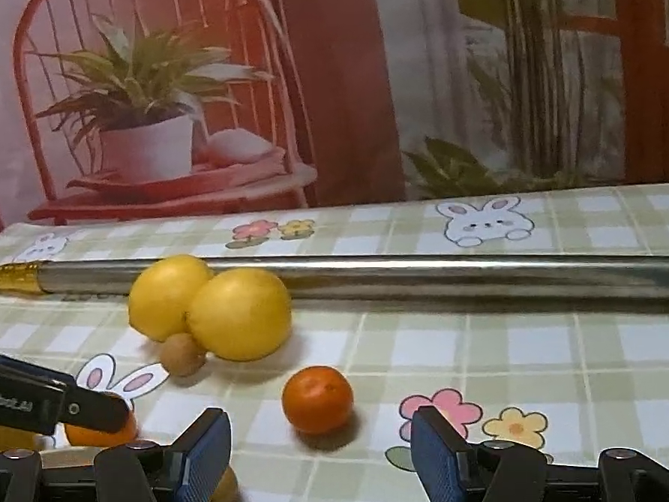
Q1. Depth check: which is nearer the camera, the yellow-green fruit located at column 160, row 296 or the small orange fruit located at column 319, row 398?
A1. the small orange fruit

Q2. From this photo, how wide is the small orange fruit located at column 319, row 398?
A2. 3.5 cm

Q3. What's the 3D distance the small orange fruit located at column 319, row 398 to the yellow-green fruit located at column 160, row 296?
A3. 13.5 cm

